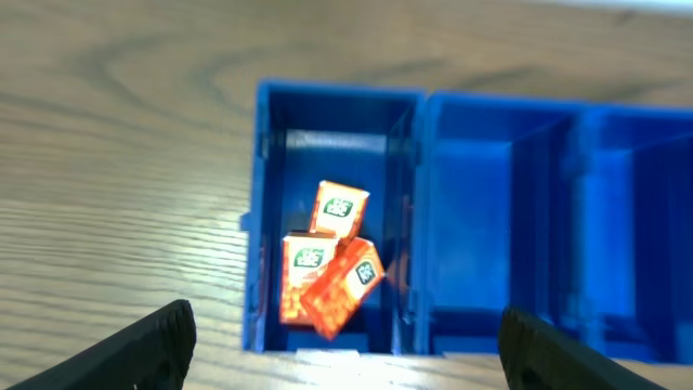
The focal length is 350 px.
The off-center distance of the blue tray at <531, 210> from the gripper centerline is 13.2 centimetres to the right.
In the pointing direction, the distance still to close between the jaws and the blue tray at <531, 210> is 16.5 centimetres.
